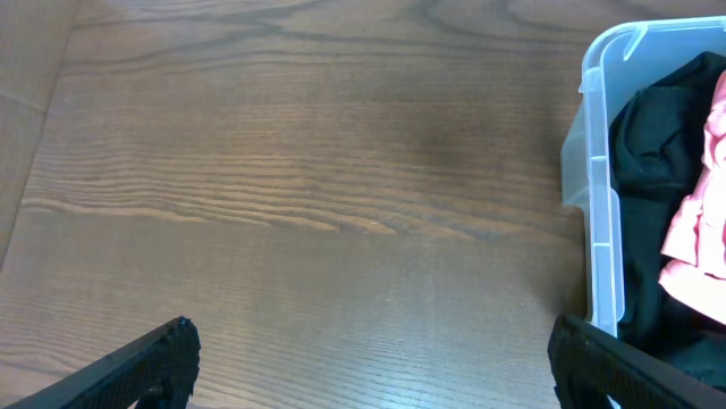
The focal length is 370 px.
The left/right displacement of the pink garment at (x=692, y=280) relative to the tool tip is 8 inches right.
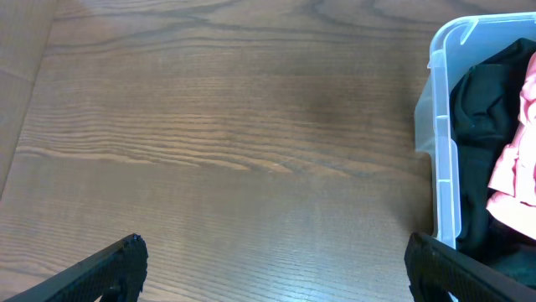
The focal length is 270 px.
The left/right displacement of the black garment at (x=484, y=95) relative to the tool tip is 8 inches right.
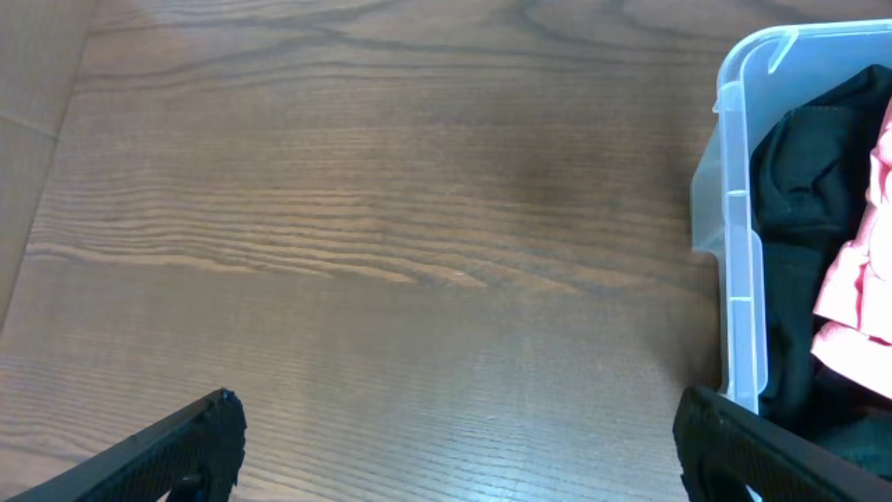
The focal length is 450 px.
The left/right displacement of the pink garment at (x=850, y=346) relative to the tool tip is 8 inches right.
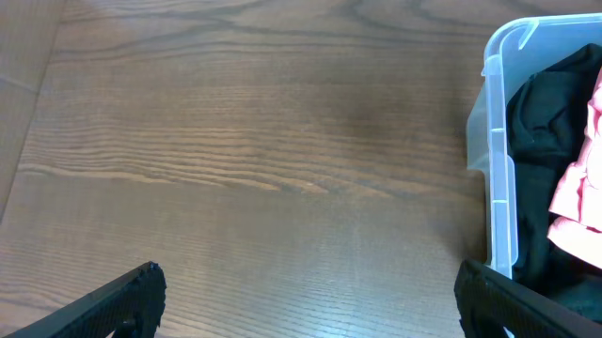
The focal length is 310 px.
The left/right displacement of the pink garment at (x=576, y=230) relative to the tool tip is 8 inches right.
